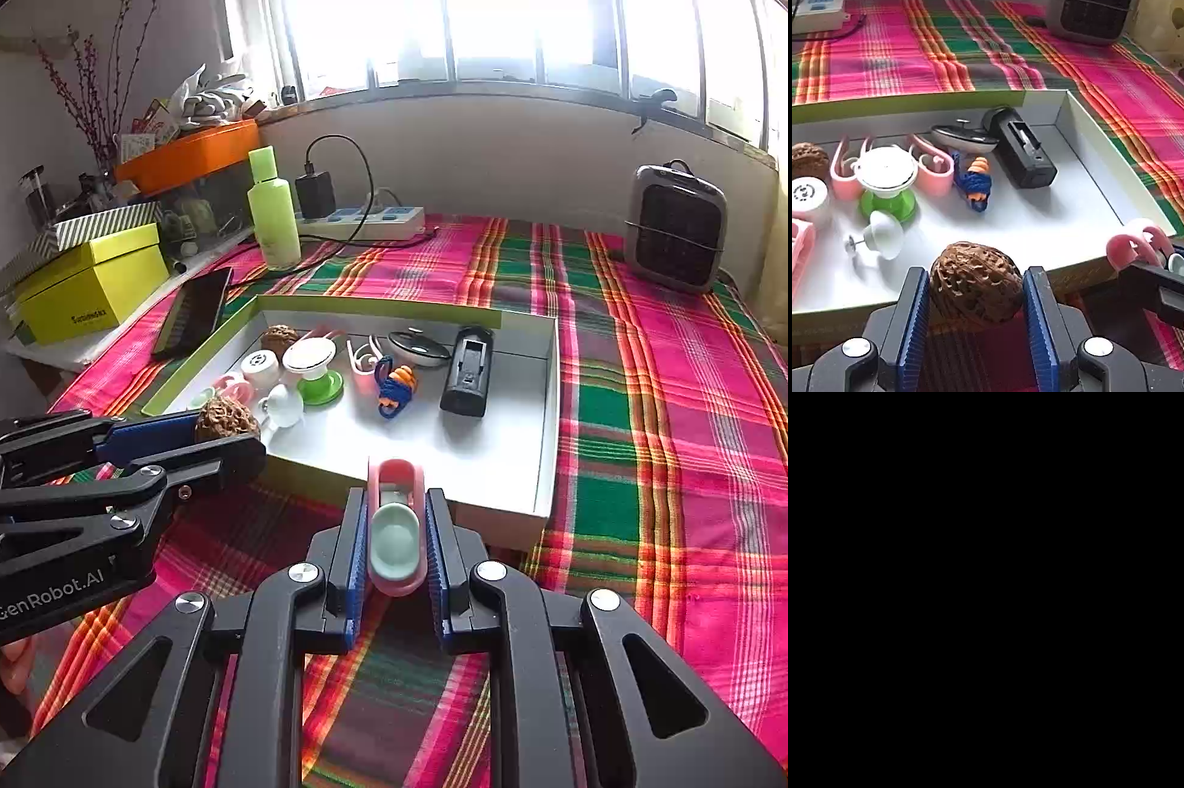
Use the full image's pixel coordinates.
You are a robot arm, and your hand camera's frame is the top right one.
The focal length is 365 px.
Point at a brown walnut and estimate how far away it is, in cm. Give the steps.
Location: (975, 279)
Edge pixels: (929, 287), (1022, 287)
Size in the image = 1022 - 929 = 93 px
True size ≈ 2.9 cm
Depth = focal length × true size / size in the image = 365 × 2.9 / 93 = 11.4 cm
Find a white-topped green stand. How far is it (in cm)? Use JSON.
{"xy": [887, 186], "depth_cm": 18.3}
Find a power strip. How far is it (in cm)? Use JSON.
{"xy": [804, 17], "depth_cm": 35.8}
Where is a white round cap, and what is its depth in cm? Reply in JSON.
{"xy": [805, 197], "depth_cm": 18.5}
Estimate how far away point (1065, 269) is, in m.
0.163
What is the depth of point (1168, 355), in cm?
17.1
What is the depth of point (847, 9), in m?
0.434
